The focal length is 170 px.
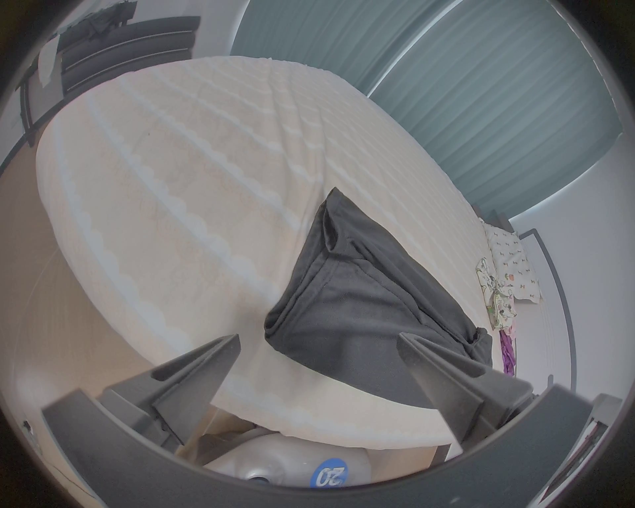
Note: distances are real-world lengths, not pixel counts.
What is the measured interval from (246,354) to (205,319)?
41 millimetres

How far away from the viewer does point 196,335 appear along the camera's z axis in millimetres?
101

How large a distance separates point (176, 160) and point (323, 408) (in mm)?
286

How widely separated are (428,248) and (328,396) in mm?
337

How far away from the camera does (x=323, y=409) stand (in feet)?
0.389

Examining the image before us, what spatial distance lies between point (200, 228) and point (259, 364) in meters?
0.123

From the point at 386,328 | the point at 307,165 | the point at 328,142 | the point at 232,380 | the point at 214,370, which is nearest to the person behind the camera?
the point at 214,370

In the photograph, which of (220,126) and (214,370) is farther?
(220,126)

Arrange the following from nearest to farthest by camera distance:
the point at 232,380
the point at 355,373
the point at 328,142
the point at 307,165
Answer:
the point at 232,380 < the point at 355,373 < the point at 307,165 < the point at 328,142

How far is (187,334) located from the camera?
0.098m

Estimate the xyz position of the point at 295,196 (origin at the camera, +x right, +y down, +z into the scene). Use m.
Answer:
(-0.026, -0.068, 0.199)

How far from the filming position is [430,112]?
0.954m

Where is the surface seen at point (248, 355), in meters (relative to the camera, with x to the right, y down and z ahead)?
(-0.052, 0.076, 0.113)

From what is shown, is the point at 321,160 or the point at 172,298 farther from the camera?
the point at 321,160

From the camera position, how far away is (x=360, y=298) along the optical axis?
17.1 cm

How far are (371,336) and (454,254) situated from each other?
16.85 inches

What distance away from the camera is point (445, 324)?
237 mm

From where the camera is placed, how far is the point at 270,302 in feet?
0.454

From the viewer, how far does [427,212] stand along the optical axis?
0.407 m

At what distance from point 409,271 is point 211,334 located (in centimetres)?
24.7

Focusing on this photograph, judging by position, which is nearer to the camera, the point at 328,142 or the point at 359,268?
the point at 359,268

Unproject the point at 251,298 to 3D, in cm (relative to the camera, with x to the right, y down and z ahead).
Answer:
(-5.3, 3.6, 13.2)

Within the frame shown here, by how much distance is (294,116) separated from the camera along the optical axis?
278mm
